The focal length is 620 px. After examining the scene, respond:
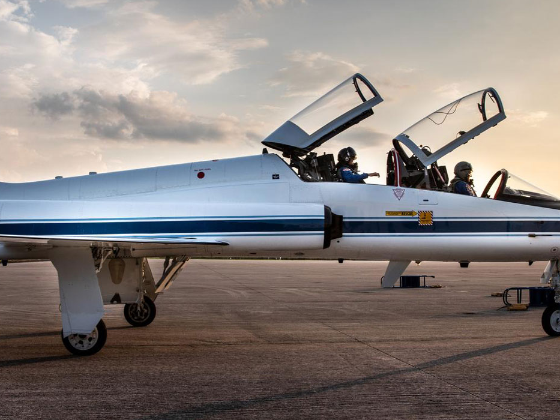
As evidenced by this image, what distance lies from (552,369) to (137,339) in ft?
20.5

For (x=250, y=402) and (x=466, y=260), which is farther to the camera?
(x=466, y=260)

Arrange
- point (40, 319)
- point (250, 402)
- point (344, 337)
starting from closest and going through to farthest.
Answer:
1. point (250, 402)
2. point (344, 337)
3. point (40, 319)

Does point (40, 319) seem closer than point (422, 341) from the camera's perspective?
No

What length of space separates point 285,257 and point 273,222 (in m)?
0.61

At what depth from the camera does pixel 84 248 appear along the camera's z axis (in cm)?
901

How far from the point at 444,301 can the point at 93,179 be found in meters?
10.4

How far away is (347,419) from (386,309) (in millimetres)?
9242

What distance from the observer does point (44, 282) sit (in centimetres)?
2567

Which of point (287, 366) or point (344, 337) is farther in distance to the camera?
point (344, 337)

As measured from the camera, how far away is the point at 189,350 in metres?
9.14

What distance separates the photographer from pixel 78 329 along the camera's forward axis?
8742mm

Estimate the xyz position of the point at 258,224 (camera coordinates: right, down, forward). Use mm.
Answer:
(-326, 220, 9458)

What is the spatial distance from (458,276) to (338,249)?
867 inches

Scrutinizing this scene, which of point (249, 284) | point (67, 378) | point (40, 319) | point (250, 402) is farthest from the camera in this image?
point (249, 284)

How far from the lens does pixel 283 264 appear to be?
163 ft

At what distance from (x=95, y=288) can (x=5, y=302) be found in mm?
9455

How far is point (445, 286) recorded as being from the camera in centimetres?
2303

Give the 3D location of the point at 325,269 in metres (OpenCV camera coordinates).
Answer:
(2.85, 3.72, 39.39)

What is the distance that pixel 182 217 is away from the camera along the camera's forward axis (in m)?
9.66

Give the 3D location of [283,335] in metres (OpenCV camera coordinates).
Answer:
(0.06, 2.12, 10.64)

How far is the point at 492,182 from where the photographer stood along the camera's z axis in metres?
10.3

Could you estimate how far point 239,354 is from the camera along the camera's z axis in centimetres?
879
